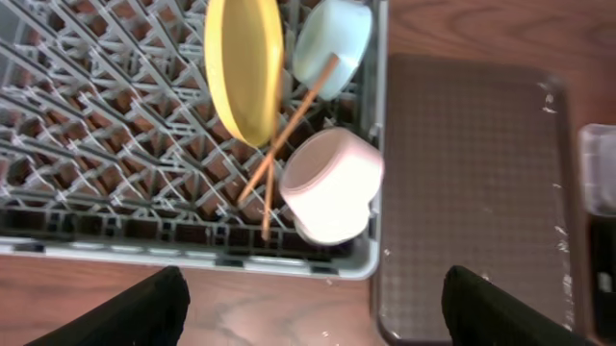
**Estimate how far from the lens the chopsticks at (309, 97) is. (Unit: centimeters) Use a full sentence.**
The chopsticks at (309, 97) has a depth from the camera of 33.9 centimeters.

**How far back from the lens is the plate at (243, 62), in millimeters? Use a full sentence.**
The plate at (243, 62) has a depth from the camera of 338 millimeters.

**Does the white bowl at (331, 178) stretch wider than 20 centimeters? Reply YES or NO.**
NO

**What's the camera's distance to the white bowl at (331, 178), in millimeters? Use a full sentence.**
From where the picture was taken, the white bowl at (331, 178) is about 294 millimeters away.

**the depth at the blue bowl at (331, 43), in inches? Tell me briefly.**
The depth of the blue bowl at (331, 43) is 12.9 inches.

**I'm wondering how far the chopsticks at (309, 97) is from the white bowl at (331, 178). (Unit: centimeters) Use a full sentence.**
Taking depth into account, the white bowl at (331, 178) and the chopsticks at (309, 97) are 10.0 centimeters apart.

